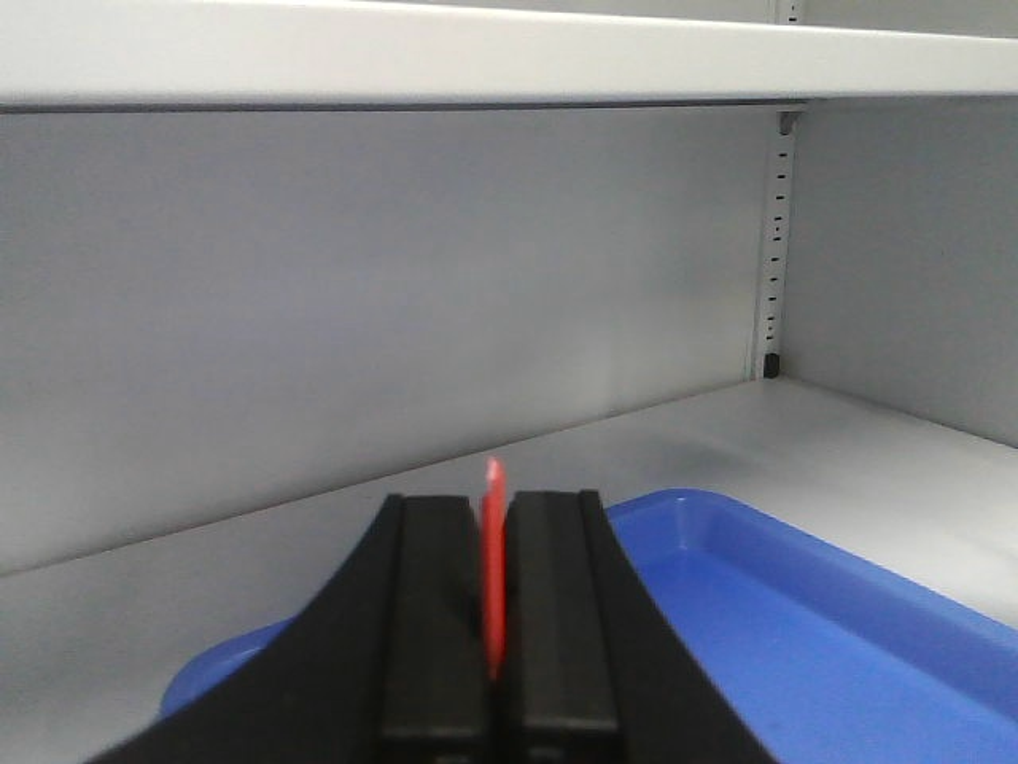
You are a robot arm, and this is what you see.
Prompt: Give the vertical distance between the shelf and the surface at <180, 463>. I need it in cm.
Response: 4.4

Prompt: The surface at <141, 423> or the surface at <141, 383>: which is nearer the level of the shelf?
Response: surface at <141, 423>

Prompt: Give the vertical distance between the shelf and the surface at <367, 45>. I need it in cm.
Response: 27.7

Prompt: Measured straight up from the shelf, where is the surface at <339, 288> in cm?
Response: 14.7

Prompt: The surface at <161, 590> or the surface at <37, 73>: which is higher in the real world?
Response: surface at <37, 73>

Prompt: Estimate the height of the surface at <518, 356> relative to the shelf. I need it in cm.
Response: 7.0

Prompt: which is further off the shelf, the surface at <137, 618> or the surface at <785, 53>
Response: surface at <785, 53>

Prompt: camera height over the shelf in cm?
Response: 26.4

